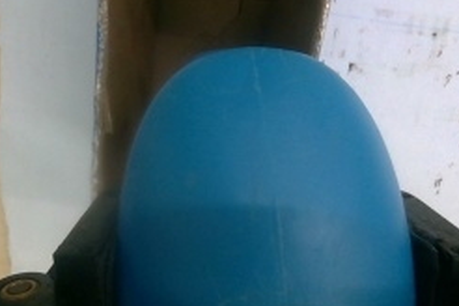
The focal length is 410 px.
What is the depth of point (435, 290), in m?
0.076
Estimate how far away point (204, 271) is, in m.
0.068
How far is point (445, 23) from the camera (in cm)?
34.8
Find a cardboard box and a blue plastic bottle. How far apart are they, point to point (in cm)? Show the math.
Cardboard box: pixel (187, 8), depth ≈ 33.7 cm
Blue plastic bottle: pixel (264, 232), depth ≈ 6.8 cm
Difference across the image ≈ 15.7 cm
Depth difference = 33.7 - 6.8 = 26.9 cm
Total distance = sqrt(difference across the image^2 + depth difference^2) = sqrt(15.7^2 + 26.9^2) = 31.1 cm
